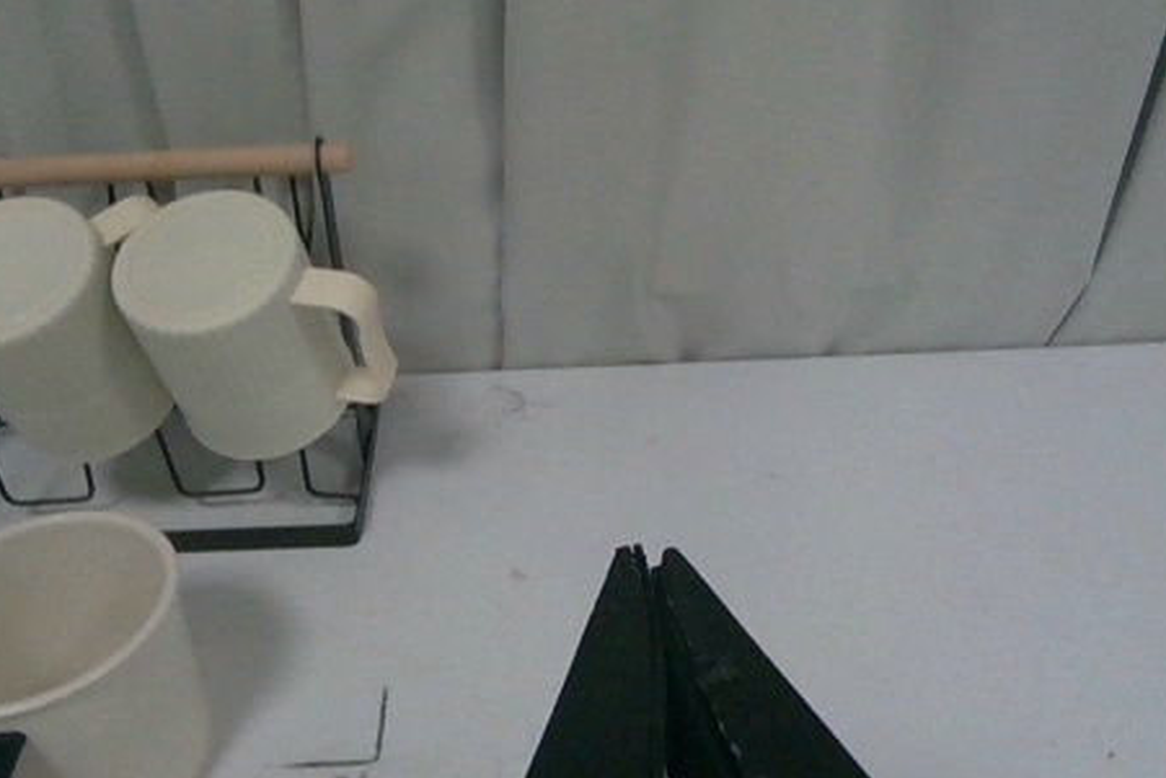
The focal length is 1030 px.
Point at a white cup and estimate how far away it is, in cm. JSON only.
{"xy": [9, 288], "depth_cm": 39.6}
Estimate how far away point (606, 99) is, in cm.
50.2
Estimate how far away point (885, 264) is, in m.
0.58
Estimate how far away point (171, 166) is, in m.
0.45
